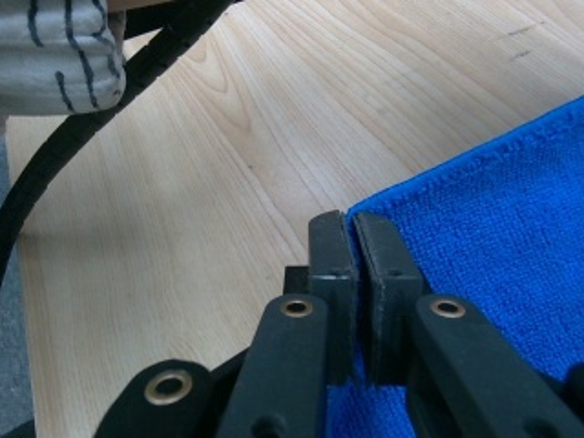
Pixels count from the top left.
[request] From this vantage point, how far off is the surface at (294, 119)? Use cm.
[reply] 22.7cm.
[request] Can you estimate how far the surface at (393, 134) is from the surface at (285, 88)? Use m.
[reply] 0.075m.
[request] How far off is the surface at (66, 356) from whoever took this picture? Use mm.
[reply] 162mm.
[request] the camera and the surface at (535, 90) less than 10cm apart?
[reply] No.
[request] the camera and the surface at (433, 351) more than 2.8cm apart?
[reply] Yes.
